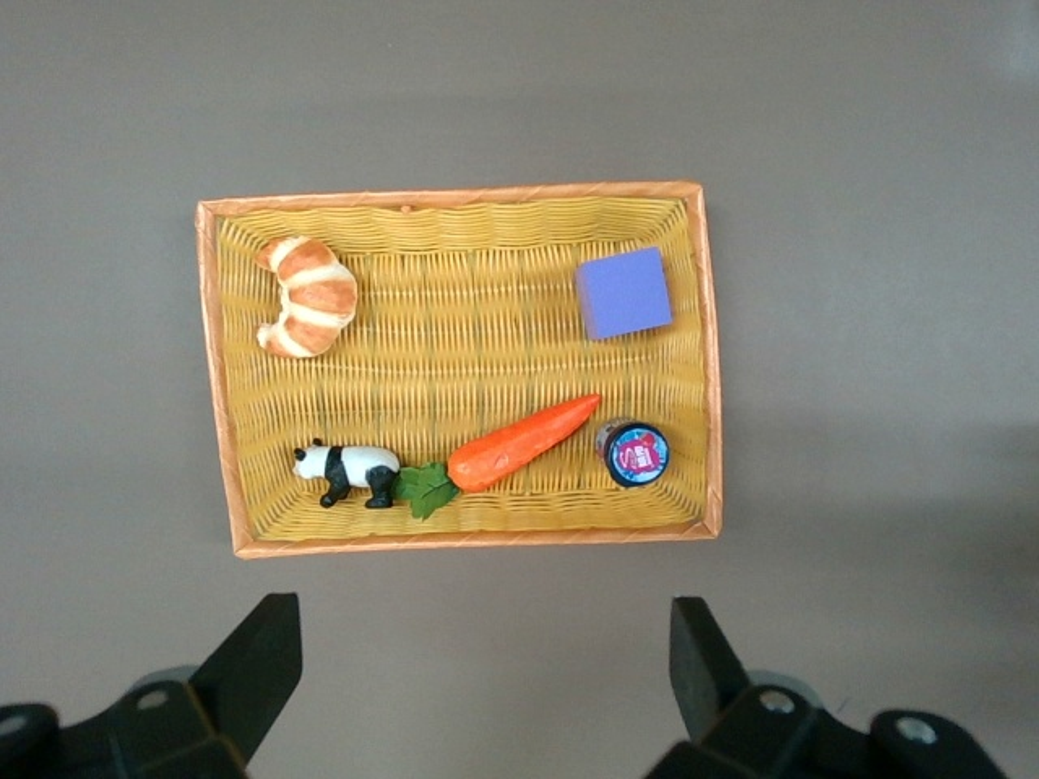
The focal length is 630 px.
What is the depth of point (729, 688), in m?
0.114
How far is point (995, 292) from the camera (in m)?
0.556
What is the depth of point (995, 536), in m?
0.572
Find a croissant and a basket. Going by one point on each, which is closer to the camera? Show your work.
Croissant: at (319, 288), depth ≈ 49.9 cm
Basket: at (463, 341), depth ≈ 55.1 cm
Compare the depths: 49.9 < 55.1
Closer to the camera: croissant
